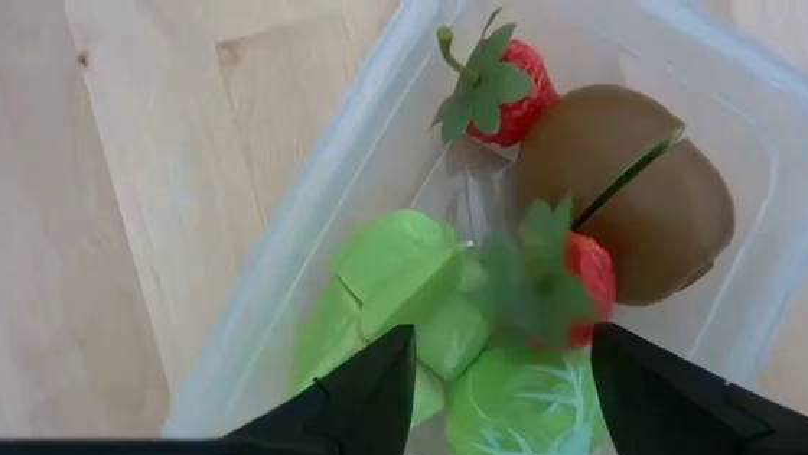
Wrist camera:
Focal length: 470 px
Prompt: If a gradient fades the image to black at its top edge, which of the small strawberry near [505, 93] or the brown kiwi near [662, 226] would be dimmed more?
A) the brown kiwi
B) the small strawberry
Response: B

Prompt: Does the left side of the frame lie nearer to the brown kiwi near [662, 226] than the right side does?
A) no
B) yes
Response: A

